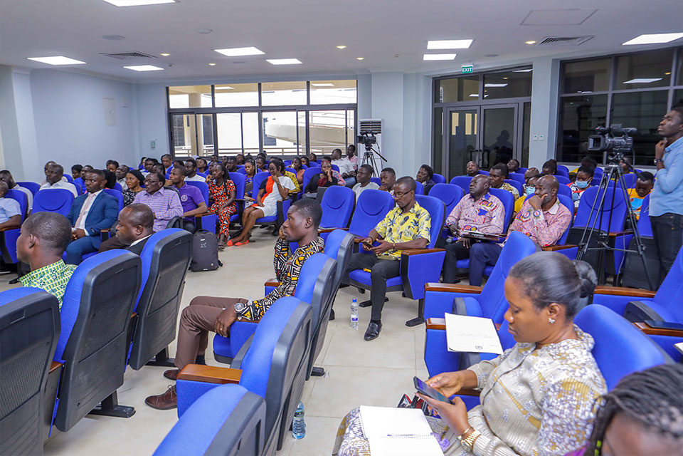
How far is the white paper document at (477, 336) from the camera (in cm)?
197.9
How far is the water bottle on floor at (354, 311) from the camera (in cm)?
373.0
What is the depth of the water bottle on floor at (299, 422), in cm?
230.9
